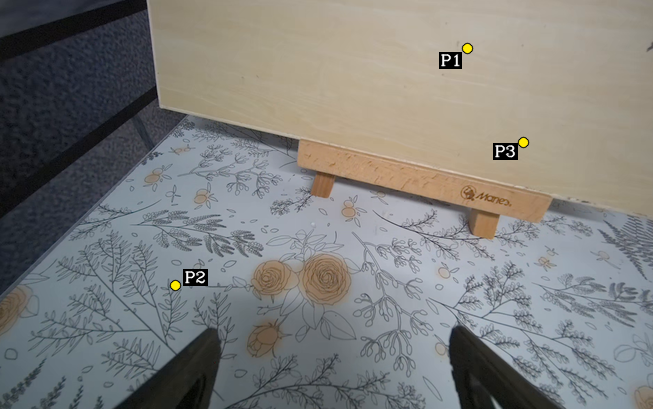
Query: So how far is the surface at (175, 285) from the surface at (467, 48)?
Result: 25.3 centimetres
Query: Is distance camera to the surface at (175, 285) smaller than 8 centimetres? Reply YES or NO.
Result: NO
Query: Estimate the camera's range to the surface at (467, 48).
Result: 15.3 centimetres
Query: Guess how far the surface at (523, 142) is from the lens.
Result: 16.7 centimetres
